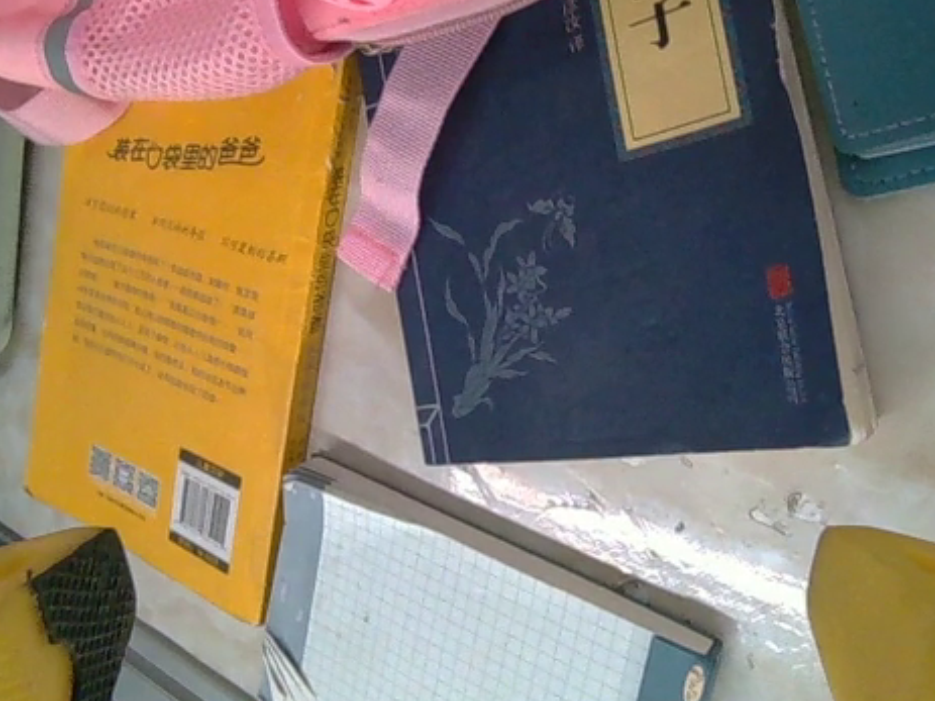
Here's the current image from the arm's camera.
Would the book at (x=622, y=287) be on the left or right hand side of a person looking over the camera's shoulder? right
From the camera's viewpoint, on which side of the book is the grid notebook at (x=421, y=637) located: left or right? left
